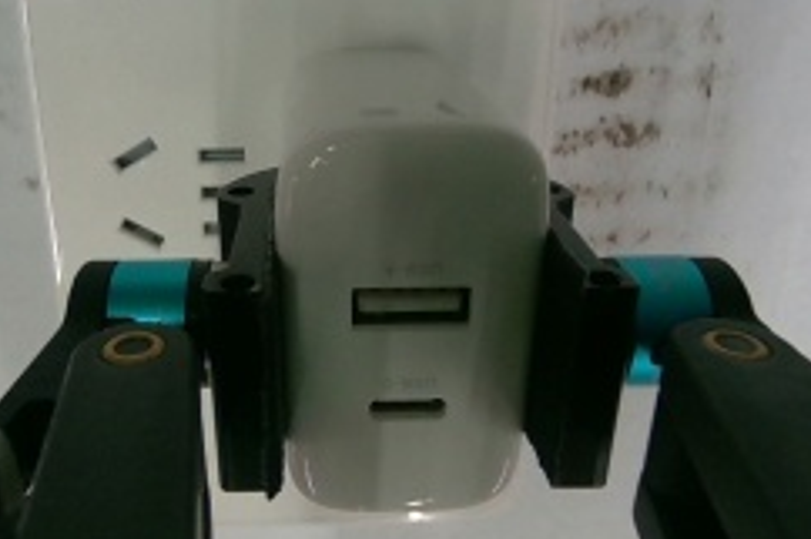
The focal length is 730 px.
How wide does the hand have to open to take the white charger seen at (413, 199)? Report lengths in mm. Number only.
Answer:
31
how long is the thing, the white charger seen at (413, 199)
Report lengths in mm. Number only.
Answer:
69
